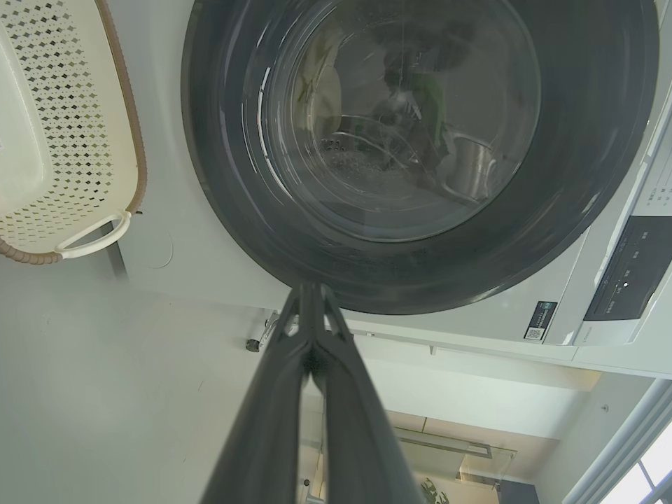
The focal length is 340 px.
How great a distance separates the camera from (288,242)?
0.45m

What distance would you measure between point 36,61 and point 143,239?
26.6 cm

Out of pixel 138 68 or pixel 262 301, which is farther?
pixel 262 301

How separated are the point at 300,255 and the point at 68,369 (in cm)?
45.4

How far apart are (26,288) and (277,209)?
0.38 m

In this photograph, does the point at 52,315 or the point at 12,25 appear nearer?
the point at 12,25

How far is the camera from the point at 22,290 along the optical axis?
44.2 cm

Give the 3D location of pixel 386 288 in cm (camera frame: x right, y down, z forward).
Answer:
(6.6, 4.8, 46.2)

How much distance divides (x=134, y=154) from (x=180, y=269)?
0.20 metres

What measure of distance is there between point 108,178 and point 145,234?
12.2 centimetres

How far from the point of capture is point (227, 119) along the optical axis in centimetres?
39.2

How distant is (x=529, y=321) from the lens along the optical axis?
48.9 centimetres

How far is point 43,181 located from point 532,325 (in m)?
0.68

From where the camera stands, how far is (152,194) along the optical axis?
1.553 ft

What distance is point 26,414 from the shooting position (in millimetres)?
459

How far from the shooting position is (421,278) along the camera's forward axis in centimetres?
45.3

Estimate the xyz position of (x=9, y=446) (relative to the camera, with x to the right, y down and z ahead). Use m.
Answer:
(-0.460, 0.277, 0.432)

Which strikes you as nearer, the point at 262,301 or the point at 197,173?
the point at 197,173

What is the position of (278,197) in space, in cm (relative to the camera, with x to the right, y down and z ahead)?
(-7.7, -7.2, 44.5)

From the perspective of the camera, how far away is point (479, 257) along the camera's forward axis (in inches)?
16.83

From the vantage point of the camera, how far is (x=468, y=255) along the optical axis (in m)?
0.43
